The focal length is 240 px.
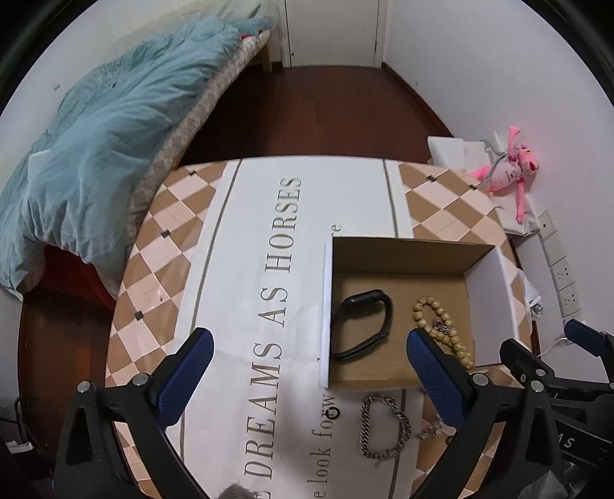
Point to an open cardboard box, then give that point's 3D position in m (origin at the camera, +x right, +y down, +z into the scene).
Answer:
[481, 306], at (0.189, 0.050, 0.202)

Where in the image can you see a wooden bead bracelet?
(441, 330)

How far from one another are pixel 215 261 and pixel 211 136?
1200 millimetres

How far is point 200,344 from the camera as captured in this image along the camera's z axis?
0.094 m

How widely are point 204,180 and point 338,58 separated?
2.206 meters

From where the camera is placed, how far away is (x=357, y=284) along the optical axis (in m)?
0.245

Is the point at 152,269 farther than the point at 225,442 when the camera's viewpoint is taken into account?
Yes

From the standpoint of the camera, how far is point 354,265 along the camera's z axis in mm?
235

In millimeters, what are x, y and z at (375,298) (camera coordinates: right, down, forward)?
(62, 35, 209)

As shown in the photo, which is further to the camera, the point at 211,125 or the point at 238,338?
the point at 211,125

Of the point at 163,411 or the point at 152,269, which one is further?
the point at 152,269

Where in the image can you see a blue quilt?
[95,153]

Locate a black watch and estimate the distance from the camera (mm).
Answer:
[362,324], 227 mm

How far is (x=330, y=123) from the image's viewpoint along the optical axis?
113.4cm

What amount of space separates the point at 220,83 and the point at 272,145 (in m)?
0.461

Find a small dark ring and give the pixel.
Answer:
[333, 413]

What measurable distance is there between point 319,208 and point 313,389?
212 millimetres

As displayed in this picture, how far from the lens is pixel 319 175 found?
1.057ft

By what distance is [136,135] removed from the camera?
0.300m

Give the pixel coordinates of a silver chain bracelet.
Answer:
(383, 425)

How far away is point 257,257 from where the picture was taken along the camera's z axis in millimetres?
267

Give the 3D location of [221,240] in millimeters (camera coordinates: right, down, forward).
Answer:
(-108, -25, 280)

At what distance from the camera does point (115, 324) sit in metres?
0.231
